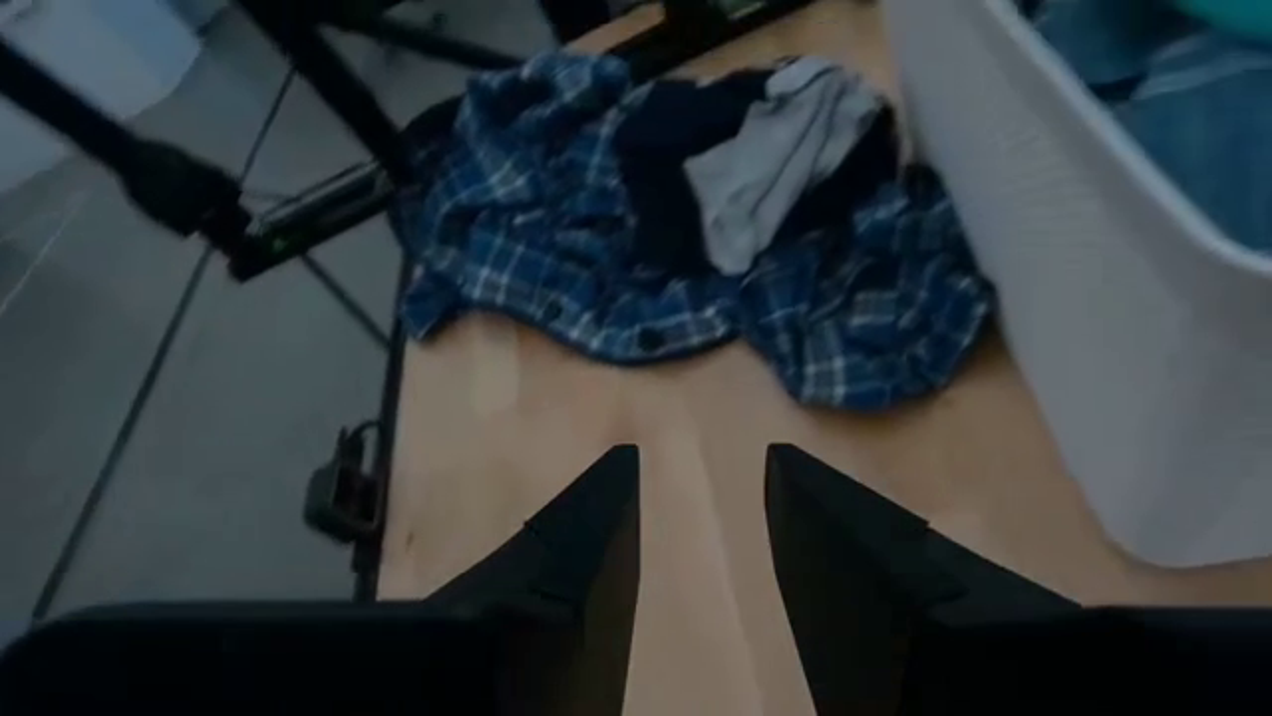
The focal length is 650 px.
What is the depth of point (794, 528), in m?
0.09
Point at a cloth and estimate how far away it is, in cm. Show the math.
Position in the image: (758, 172)
Opposite edges: (704, 230), (841, 72)
Size in pixels = sqrt((841 - 704)**2 + (230 - 72)**2) = 209 px
True size ~ 13.0 cm
Depth = focal length * true size / size in pixels = 650 * 13.0 / 209 = 40.4 cm
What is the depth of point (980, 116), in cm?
26.7
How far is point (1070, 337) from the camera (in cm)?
24.7
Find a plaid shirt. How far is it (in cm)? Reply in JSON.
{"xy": [859, 301], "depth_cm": 40.8}
